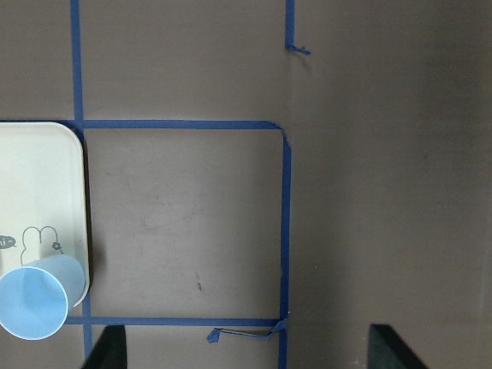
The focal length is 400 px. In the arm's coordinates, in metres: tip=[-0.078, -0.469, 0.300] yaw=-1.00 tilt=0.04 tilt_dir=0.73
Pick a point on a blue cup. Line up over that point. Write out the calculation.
Blue cup: at (34, 295)
Spot straight below the gripper: (234, 219)
Gap right in the image: about -0.230 m
Gap up in the image: about -0.081 m
Image right, in the arm's axes = (cos(yaw), sin(yaw)) = (cos(-1.00), sin(-1.00)) = (0.540, -0.841)
Image up, in the arm's axes = (-sin(yaw), cos(yaw)) = (0.841, 0.540)
Move = gap right * image right + gap up * image up = -0.230 * (0.540, -0.841) + (-0.081) * (0.841, 0.540) = (-0.192, 0.150) m
Target = tip + move = (-0.078, -0.469) + (-0.192, 0.150) = (-0.270, -0.319) m
Distance to move = sqrt((-0.192)^2 + 0.150^2) = 0.244 m
Lined up to begin with (within 0.02 m)? 0.244 >= 0.02, so no
